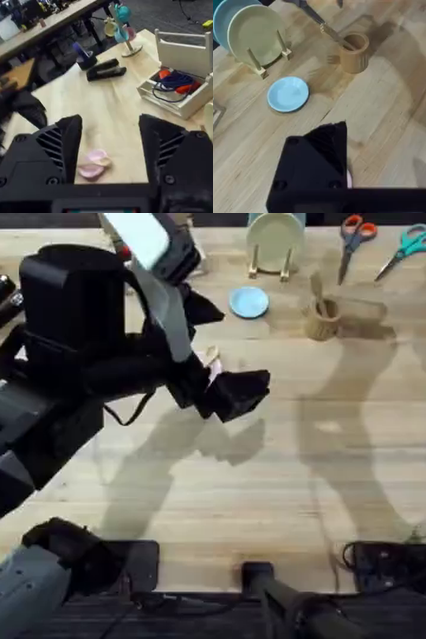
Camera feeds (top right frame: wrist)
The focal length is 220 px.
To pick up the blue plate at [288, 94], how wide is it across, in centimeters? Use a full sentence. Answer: The estimated width of the blue plate at [288, 94] is 8.1 cm.
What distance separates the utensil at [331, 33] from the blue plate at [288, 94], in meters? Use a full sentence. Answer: A string stretched from the utensil at [331, 33] to the blue plate at [288, 94] would measure 0.142 m.
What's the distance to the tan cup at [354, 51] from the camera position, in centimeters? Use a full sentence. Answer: The tan cup at [354, 51] lies at roughly 41.2 cm from the camera.
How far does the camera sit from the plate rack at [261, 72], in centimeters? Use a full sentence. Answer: Along the camera's viewing axis, the plate rack at [261, 72] is 44.2 cm out.
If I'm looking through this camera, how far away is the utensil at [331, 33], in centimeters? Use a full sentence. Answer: The z-distance from the camera to the utensil at [331, 33] is 40.5 cm.
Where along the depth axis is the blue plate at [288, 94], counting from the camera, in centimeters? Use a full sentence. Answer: In camera coordinates, the blue plate at [288, 94] has a depth of 42.9 cm.
